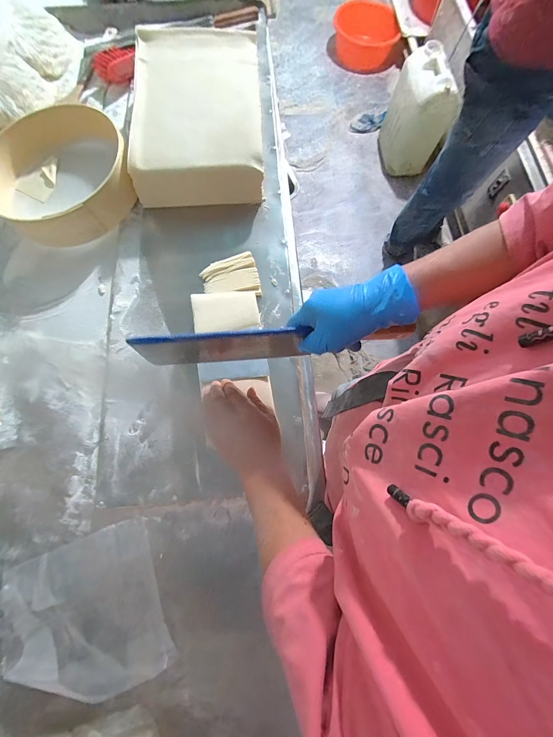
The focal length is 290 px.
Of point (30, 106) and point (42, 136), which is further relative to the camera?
point (30, 106)

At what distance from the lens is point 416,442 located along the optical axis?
0.192 metres

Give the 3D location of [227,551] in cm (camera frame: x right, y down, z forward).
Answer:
(-8.0, 29.5, 47.4)

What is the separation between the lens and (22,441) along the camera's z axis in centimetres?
52.7

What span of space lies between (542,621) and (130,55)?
114.9cm

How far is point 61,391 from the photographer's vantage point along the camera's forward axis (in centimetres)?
55.1

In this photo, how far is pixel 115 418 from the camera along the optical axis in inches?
20.42

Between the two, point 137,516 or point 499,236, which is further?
point 137,516

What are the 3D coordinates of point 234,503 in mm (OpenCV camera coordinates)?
(-69, 225, 489)

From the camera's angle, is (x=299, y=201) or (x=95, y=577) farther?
(x=299, y=201)

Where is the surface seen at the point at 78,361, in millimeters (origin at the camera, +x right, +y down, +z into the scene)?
(-378, -14, 561)

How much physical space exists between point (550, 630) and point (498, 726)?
0.043 metres

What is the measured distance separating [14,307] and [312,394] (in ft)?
2.062

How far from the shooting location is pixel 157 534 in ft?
1.581

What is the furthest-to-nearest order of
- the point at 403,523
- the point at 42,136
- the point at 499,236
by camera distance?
the point at 42,136
the point at 499,236
the point at 403,523

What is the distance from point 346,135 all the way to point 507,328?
93.99 inches

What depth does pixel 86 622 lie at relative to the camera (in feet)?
1.476

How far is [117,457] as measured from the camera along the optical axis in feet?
1.644

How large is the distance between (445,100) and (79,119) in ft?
5.699

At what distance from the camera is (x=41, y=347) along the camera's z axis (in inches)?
22.40

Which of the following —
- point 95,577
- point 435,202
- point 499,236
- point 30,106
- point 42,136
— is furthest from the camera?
point 435,202

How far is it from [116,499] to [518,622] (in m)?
0.524

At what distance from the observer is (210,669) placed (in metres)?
0.436
